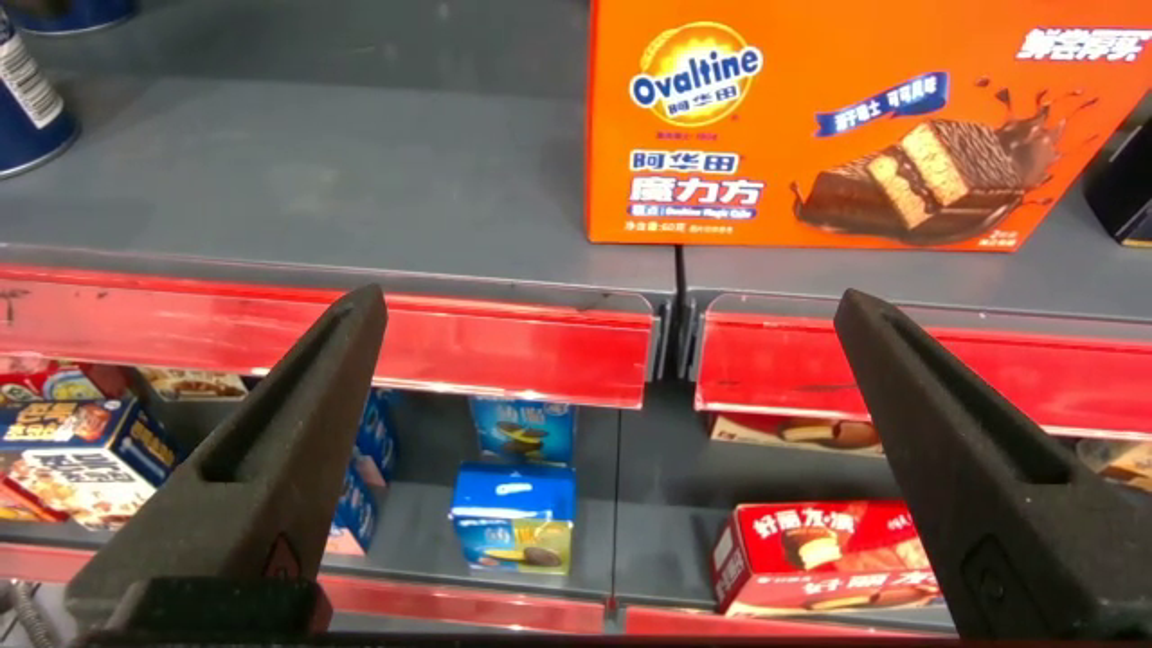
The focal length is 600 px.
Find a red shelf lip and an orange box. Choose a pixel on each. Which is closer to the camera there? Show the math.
Red shelf lip: pixel (562, 353), depth ≈ 22.9 cm
Orange box: pixel (841, 125), depth ≈ 19.8 cm
Depths: 19.8 < 22.9
Closer: orange box
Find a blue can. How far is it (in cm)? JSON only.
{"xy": [38, 125], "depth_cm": 26.3}
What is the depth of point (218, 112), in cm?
30.0
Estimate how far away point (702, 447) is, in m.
0.624
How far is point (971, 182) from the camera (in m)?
0.213
